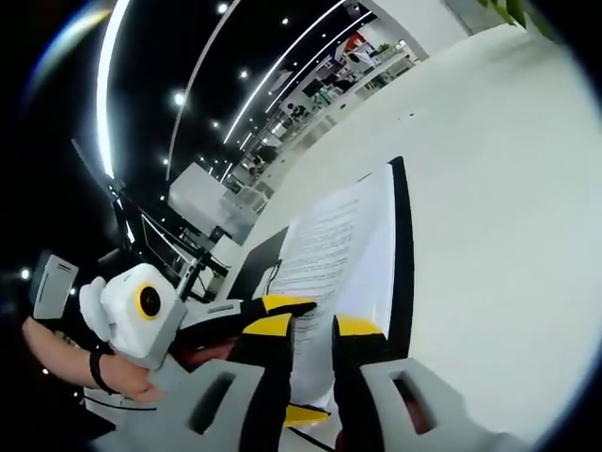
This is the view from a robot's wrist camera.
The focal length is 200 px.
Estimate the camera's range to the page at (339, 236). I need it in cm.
Depth: 22.7 centimeters.

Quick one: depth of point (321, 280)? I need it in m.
Point (321, 280) sits about 0.199 meters away.

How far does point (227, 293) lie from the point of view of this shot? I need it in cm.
It's about 51.5 centimeters away.

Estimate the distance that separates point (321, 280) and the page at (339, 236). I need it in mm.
Just about 56 millimeters.

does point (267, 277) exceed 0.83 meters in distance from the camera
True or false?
false

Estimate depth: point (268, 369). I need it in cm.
Close to 5.7 centimeters.

